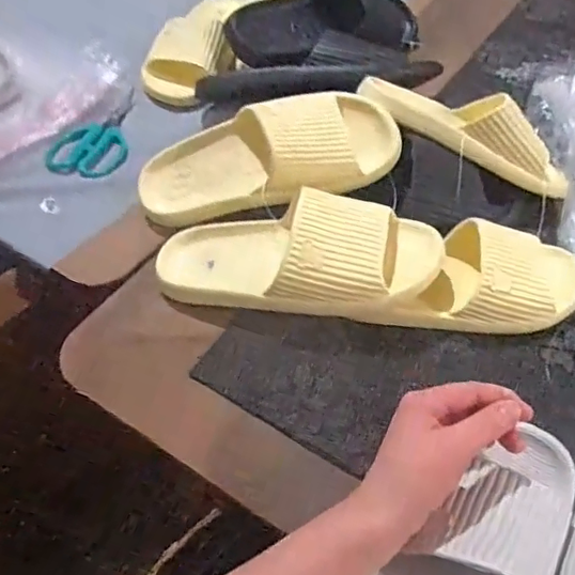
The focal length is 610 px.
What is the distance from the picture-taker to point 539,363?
1.732 ft

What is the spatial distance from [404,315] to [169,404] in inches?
8.28

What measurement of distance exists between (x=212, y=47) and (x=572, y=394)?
586mm

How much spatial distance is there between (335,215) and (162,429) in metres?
0.231

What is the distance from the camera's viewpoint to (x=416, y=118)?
2.002 feet

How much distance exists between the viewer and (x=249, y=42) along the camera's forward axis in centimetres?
72.7

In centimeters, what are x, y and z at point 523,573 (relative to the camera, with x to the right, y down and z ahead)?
(14.6, 17.7, 36.7)

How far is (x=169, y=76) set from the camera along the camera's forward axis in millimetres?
778

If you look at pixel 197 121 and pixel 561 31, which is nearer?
pixel 197 121

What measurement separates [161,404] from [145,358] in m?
0.047

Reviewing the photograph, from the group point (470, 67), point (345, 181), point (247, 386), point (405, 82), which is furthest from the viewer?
point (470, 67)

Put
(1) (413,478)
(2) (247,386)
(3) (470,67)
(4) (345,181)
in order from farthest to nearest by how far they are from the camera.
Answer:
1. (3) (470,67)
2. (4) (345,181)
3. (2) (247,386)
4. (1) (413,478)

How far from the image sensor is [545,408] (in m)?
0.509

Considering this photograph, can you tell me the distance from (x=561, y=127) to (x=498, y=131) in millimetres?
164

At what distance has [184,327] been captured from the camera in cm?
55.5

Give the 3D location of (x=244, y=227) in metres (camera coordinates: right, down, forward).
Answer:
(-0.040, -0.057, 0.584)

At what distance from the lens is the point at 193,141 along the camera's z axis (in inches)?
24.92

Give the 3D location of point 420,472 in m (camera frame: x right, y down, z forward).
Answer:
(0.087, 0.121, 0.394)

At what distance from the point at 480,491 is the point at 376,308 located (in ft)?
0.555

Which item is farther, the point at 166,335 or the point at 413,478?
the point at 166,335

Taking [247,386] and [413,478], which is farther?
[247,386]

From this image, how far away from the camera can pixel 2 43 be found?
3.561ft

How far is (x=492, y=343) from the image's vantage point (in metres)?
0.536
